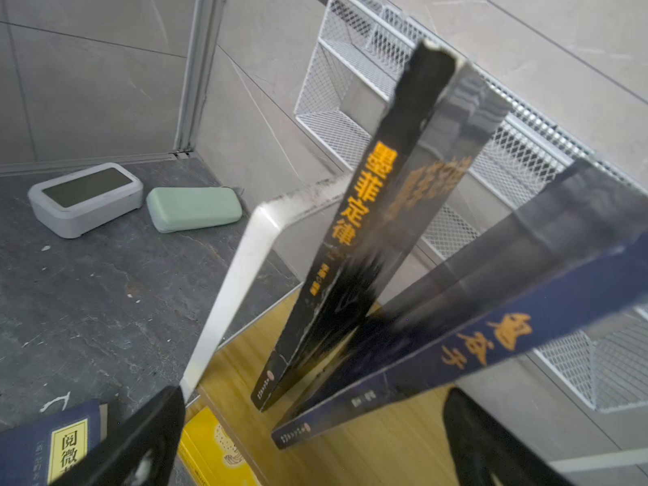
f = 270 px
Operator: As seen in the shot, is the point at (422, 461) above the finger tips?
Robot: no
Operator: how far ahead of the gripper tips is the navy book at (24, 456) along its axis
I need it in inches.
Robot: 3.3
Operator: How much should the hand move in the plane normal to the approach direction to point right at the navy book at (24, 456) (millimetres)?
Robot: 268 to the left and 194 down
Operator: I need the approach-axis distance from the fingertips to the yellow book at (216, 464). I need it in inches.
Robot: 3.9
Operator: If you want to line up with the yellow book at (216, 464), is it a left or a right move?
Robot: left
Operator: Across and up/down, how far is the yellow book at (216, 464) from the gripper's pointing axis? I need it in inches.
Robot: 4.0 to the left and 9.4 down
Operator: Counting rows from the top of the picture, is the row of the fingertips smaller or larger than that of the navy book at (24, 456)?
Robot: smaller
